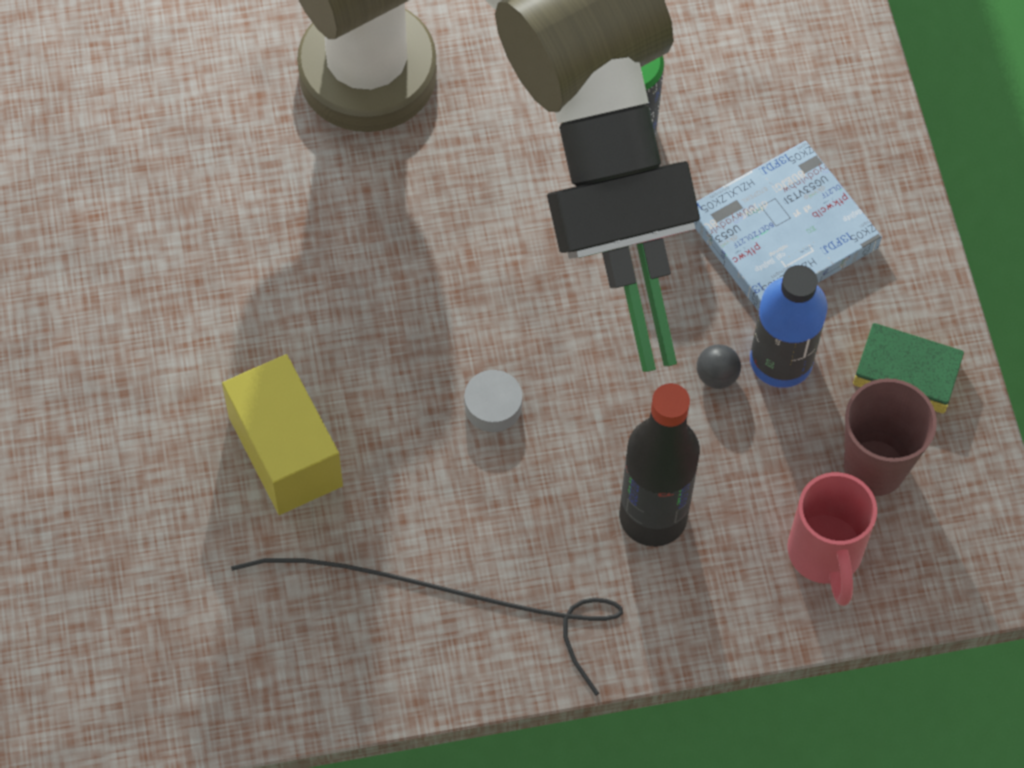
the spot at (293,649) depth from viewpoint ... 2.17 m
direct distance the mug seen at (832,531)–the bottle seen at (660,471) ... 0.22 m
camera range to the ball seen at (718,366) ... 2.25 m
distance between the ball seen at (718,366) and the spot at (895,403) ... 0.16 m
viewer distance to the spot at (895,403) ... 2.21 m
